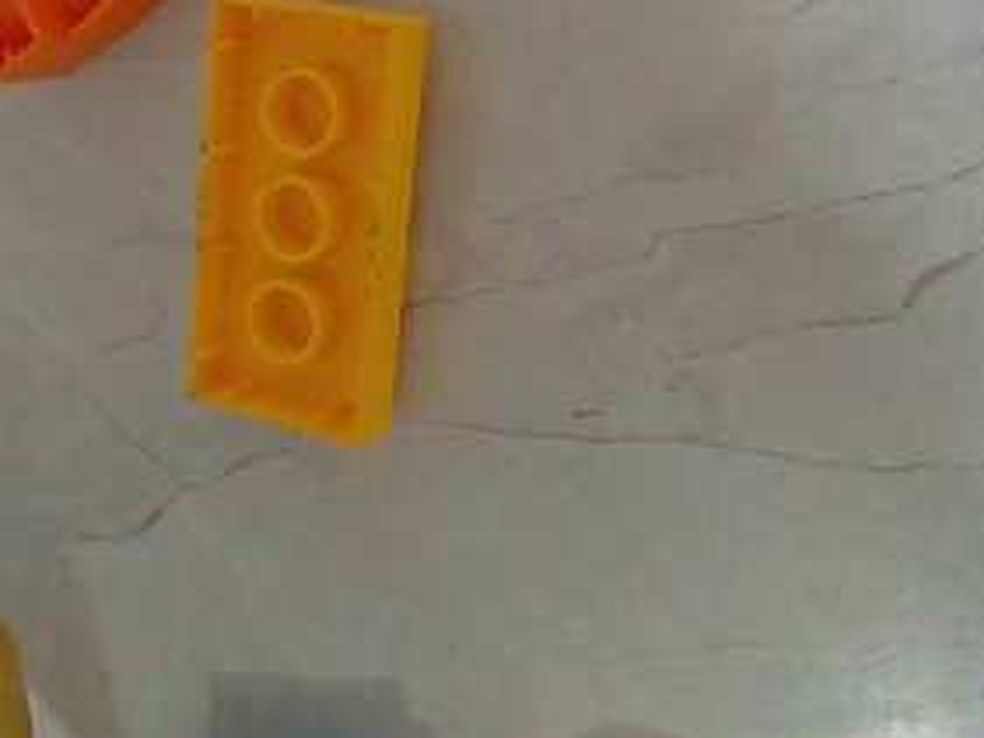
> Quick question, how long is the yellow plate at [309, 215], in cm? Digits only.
6.4
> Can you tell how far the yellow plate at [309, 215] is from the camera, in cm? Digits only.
20.7
